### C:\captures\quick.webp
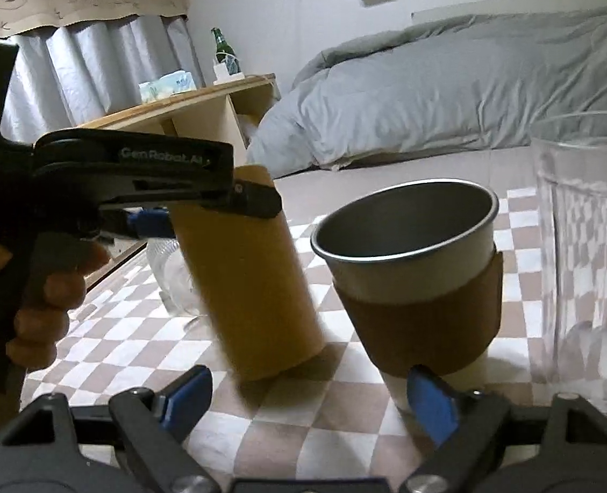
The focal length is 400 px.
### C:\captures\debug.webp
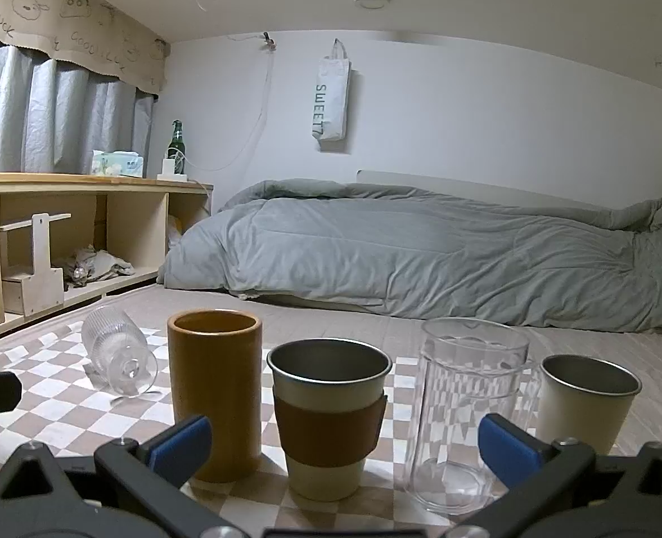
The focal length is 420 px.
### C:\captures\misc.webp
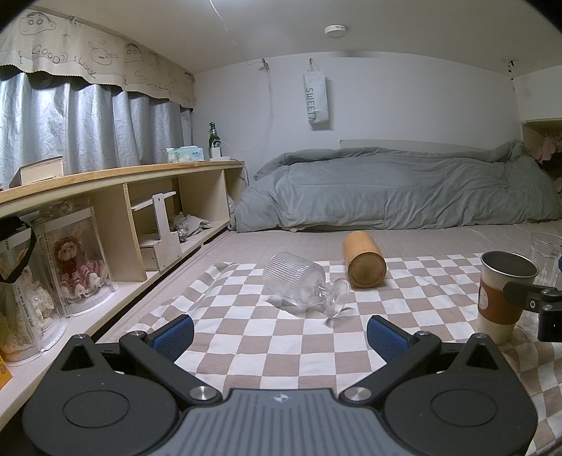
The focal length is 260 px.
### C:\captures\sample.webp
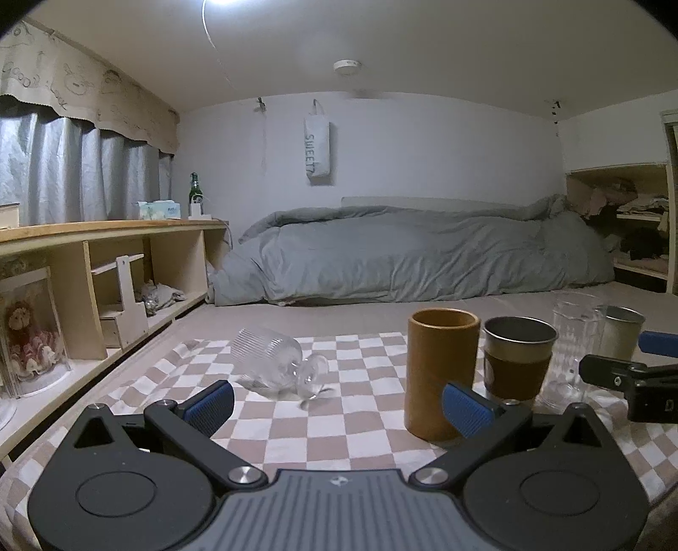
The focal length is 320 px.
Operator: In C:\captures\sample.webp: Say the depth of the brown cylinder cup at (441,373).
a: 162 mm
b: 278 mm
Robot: b
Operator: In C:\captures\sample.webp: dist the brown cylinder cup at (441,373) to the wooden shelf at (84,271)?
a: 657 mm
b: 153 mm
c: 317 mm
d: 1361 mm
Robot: a
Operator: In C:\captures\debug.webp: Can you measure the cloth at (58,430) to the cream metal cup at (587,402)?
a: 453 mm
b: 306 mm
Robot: a
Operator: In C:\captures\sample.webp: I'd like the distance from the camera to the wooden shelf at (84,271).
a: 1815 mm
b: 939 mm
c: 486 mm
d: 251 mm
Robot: c
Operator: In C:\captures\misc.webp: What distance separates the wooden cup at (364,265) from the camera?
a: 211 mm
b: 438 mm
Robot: b
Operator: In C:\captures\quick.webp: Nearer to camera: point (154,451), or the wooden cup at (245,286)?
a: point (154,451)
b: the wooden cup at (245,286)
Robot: a
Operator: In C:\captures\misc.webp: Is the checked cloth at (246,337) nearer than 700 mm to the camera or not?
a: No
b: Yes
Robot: b
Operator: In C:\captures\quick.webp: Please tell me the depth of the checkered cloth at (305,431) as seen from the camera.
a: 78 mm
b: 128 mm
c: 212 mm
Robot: c
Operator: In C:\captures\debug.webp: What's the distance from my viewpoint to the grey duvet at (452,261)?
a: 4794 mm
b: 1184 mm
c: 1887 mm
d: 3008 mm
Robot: b
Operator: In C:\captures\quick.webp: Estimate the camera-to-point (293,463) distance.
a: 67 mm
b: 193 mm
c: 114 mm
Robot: b
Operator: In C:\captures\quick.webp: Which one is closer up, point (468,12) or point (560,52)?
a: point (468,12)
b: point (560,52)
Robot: b
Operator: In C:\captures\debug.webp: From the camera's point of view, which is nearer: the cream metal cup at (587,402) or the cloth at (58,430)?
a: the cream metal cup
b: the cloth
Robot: a
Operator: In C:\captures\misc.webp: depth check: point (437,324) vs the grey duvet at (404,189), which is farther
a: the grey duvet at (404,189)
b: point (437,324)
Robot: a
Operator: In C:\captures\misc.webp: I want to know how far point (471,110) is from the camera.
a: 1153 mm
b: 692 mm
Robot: a
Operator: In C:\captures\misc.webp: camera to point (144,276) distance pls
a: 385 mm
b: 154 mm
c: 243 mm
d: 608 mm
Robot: d
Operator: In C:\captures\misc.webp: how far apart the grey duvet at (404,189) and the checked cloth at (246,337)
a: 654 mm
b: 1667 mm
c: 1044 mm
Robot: c
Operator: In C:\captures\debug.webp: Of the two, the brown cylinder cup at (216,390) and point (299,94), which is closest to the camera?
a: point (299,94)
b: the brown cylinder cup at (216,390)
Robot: b
